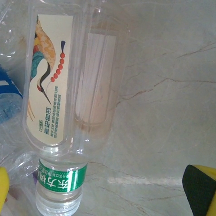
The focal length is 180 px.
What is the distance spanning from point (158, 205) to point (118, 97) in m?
0.092

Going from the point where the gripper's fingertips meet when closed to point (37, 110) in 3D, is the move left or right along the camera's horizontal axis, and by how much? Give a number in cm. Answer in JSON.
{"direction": "left", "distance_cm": 3.9}

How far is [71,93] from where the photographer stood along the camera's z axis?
0.324 feet

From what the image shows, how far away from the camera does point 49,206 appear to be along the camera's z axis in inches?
5.46

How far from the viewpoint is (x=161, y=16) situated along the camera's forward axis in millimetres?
125

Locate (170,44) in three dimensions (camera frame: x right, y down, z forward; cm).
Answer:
(4.3, -4.4, 12.5)

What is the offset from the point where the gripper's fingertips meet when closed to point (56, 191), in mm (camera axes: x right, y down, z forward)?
(-33, 28, 39)

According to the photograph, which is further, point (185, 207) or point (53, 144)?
point (185, 207)

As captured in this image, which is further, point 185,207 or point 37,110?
point 185,207

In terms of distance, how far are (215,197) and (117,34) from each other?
4.74 inches

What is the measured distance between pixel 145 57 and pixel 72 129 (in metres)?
0.076

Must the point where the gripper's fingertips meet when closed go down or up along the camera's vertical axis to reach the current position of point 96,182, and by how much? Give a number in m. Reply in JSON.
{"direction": "down", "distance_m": 0.036}

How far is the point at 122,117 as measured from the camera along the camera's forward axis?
14.9 centimetres

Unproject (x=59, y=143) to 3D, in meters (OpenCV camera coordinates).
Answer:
(-0.030, 0.022, 0.108)

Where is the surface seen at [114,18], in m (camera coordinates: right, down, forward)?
(0.005, -0.070, 0.140)

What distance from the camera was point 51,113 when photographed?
10.5 centimetres

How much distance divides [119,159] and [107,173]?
20mm

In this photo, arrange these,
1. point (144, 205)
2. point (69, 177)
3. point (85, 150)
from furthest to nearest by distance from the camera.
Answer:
1. point (85, 150)
2. point (144, 205)
3. point (69, 177)

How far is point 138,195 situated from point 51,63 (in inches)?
4.98

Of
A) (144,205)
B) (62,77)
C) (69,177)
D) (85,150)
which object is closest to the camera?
(62,77)

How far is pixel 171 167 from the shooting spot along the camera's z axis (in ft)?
0.447

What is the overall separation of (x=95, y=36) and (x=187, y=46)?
0.073m

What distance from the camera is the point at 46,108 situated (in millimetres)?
106

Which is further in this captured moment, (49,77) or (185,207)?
(185,207)

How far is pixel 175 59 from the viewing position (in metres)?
0.125

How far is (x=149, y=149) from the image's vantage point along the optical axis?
142 millimetres

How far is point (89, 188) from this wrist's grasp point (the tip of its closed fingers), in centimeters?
9.4
